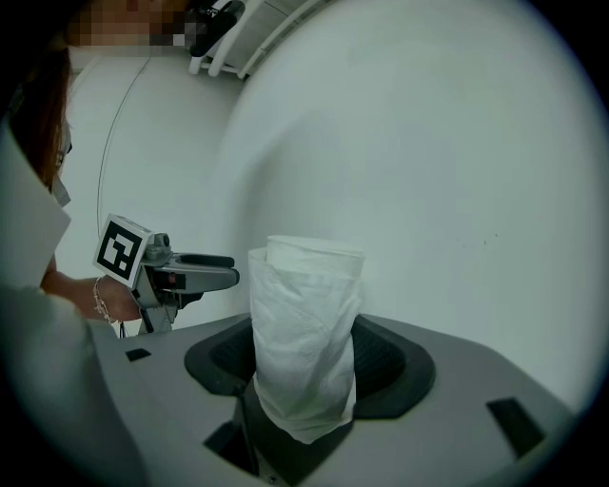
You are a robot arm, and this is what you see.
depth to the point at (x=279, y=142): 9.4 inches
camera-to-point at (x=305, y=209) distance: 7.1 inches
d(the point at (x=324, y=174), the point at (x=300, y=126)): 4.7 inches
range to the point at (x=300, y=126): 7.8 inches
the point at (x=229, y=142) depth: 21.7 inches
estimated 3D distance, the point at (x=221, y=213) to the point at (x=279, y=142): 14.3 inches
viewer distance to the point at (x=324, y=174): 6.3 inches
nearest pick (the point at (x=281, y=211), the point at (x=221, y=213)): the point at (x=281, y=211)
